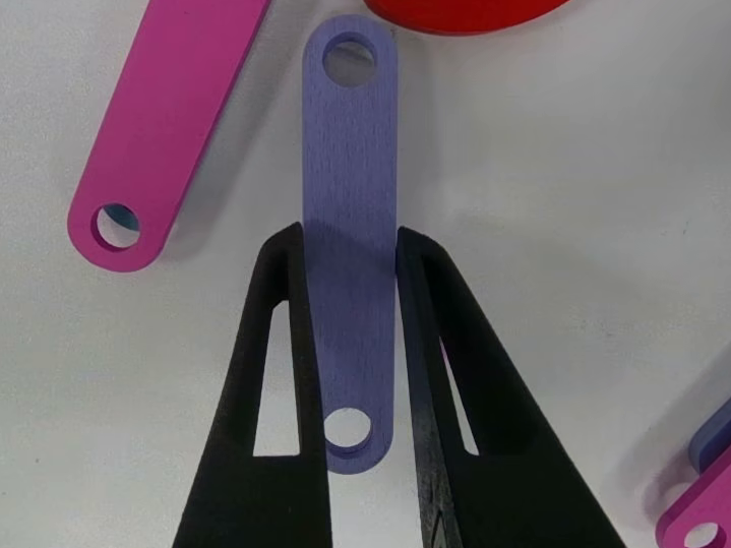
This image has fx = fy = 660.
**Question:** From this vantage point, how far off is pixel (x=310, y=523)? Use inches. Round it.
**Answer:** About 3 in.

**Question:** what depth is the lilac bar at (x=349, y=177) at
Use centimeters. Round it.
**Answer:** About 12 cm.

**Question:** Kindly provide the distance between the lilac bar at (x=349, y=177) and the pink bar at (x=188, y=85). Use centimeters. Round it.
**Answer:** About 4 cm.

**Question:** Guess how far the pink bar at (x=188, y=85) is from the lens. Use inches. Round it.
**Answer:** About 5 in.

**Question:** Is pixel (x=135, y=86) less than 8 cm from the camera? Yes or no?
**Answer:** No.

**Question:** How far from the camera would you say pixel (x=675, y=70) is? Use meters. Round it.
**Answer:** About 0.14 m.

